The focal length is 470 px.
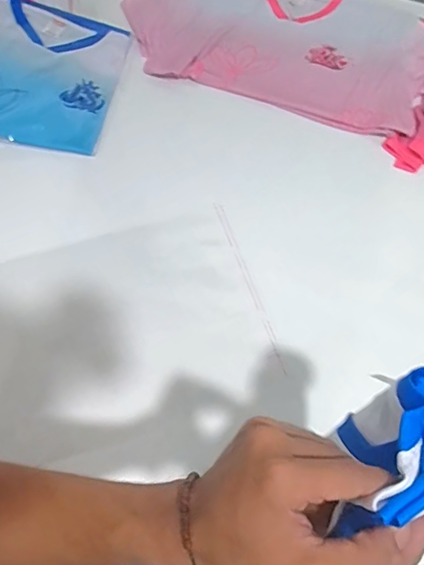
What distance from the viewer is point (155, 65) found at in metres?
0.859

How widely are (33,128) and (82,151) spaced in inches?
3.56

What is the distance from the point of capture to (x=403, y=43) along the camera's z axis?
87.7cm

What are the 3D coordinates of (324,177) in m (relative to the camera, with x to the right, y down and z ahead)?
(0.197, -0.184, 0.804)

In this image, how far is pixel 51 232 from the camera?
30.67 inches

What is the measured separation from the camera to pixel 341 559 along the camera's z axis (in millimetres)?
265

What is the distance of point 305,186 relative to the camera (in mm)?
809

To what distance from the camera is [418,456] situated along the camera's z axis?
28.4 centimetres

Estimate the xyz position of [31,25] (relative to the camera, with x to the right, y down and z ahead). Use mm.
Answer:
(-330, -471, 829)

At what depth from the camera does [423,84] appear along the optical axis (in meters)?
0.828

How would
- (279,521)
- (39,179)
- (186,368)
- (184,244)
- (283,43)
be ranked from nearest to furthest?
(279,521) → (186,368) → (184,244) → (39,179) → (283,43)

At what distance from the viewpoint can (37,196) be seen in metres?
0.776

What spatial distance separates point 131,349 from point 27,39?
24.03 inches

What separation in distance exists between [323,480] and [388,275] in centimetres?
57.4

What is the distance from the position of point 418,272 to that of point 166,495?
59.2 centimetres

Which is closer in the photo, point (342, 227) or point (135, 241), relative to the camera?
point (135, 241)

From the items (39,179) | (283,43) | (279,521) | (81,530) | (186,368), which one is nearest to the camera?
(279,521)

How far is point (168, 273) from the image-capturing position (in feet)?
2.241

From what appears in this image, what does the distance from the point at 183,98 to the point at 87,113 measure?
17.8 centimetres

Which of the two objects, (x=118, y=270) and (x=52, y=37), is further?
(x=52, y=37)

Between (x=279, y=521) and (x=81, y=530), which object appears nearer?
(x=279, y=521)

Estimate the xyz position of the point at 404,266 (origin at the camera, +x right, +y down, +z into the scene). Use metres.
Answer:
(0.317, -0.027, 0.763)

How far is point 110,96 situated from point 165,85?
10.7 centimetres
